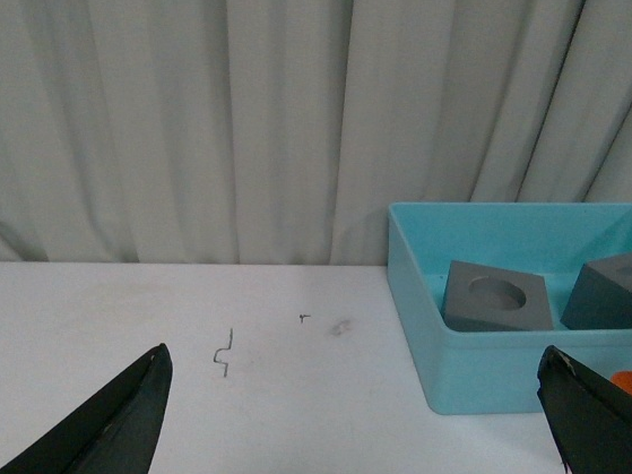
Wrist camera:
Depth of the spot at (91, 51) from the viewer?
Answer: About 45.4 centimetres.
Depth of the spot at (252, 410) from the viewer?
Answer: About 39.9 centimetres.
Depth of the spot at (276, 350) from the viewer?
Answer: About 46.7 centimetres.
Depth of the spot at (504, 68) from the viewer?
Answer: About 48.1 centimetres.
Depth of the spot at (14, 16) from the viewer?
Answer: About 41.9 centimetres.
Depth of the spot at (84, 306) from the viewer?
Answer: About 52.1 centimetres.
